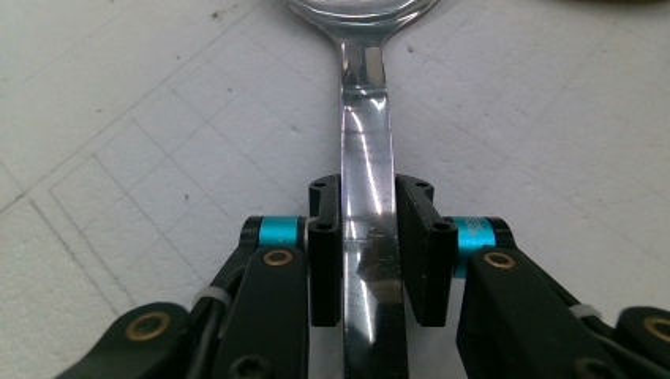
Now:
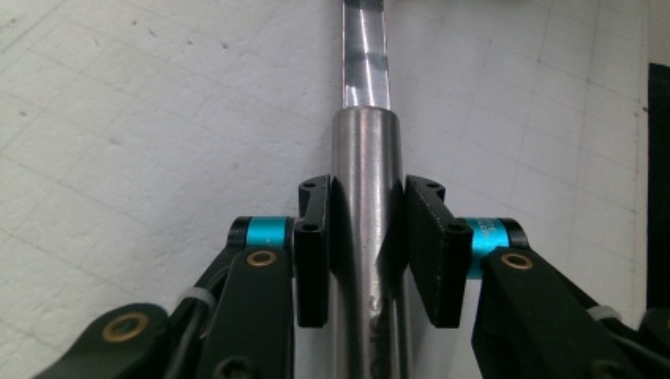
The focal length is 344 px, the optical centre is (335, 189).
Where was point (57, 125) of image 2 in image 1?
[252, 104]
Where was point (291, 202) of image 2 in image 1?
hidden
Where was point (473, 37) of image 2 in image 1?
out of view
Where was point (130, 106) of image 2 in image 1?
[313, 97]
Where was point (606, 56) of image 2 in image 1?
out of view
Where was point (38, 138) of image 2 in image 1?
[237, 113]
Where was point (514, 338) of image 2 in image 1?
on the gripper
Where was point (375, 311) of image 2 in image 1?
moved
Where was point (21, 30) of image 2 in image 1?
[239, 15]
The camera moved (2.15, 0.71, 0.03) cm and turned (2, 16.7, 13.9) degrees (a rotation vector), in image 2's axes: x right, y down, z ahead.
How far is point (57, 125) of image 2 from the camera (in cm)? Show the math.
Match in image 1: (252, 104)
Lens distortion: small
With the camera's turn undone = (252, 104) rotated by (-2, -16.7, -13.9) degrees = (116, 144)
Disparity in x = 116 - 57 = 59 px
Pixels from centre = 116 - 335 = -219 px
Depth = (focal length · move right - pixels from centre · move ahead) / disparity = (344 · 2.15 - (-219) · 0.03) / 59 = (739.6 - (-6.57)) / 59 = 746.17 / 59 = 12.6 cm
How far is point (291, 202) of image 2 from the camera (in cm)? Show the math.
Match in image 1: hidden, so can't triangulate
Estimated depth ≈ 11.7 cm
